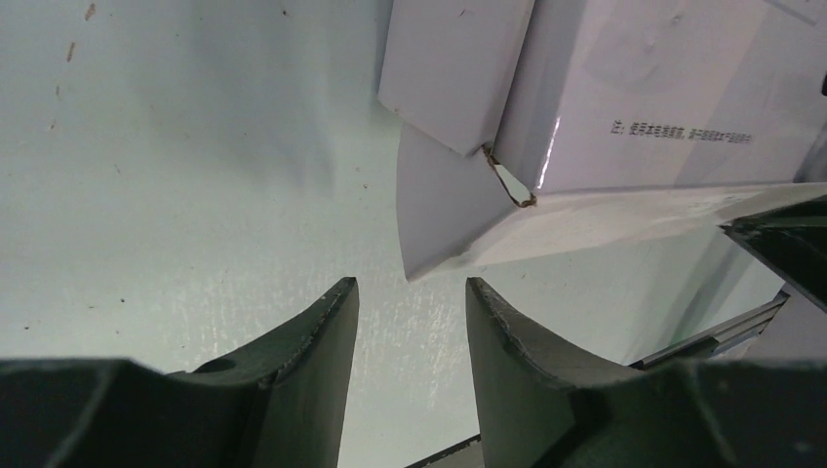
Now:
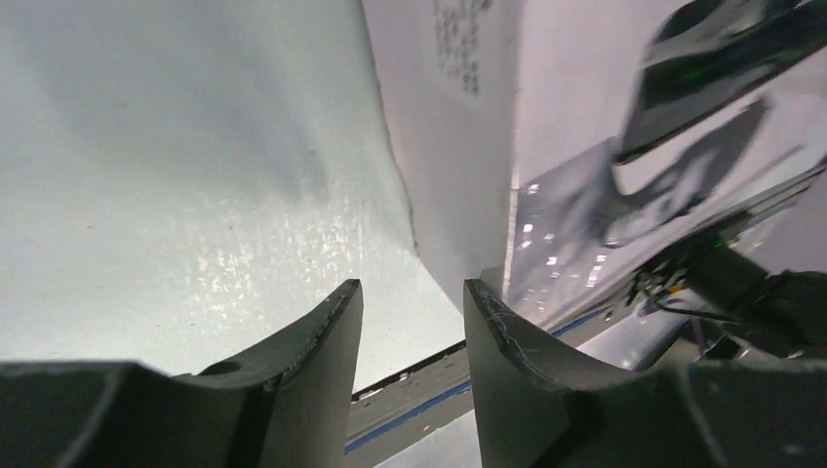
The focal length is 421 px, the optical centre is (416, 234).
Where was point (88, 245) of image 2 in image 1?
[177, 358]
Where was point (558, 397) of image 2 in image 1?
on the gripper
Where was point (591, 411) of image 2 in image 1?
on the gripper
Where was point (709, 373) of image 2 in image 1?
on the gripper
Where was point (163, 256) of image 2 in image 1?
hidden
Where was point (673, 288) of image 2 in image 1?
hidden
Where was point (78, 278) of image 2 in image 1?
hidden
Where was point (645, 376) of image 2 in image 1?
on the gripper
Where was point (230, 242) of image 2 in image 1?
hidden
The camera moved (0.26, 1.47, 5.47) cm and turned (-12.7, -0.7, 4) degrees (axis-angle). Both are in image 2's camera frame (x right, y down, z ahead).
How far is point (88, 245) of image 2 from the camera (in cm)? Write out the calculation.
In image 1: (177, 358)
Lens distortion: small
With the camera's turn undone = (177, 358) rotated by (12.7, 0.7, -4) degrees = (199, 276)
Parallax in x = 199 - 88 = 111 px
Pixels from centre = 199 - 416 = -217 px
Depth = (focal length * move right - pixels from centre * move ahead) / parallax = (421 * 0.26 - (-217) * 5.47) / 111 = (109.46 - (-1186.99)) / 111 = 1296.45 / 111 = 11.7 cm
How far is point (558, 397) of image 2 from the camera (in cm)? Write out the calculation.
In image 1: it moves with the camera, so can't triangulate
Depth ≈ 4.8 cm
